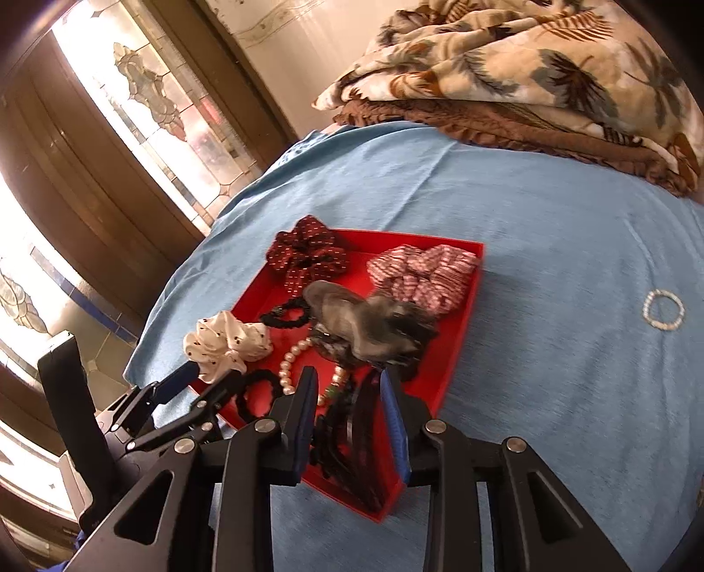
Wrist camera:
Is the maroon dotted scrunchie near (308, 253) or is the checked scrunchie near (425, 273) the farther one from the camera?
the maroon dotted scrunchie

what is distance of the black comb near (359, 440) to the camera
0.158m

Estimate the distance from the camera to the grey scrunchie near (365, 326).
0.162m

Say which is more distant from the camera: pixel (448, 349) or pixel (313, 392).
pixel (448, 349)

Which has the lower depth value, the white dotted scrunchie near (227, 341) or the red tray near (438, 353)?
the red tray

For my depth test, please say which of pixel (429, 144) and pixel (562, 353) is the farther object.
pixel (429, 144)

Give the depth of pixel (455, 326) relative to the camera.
0.216m

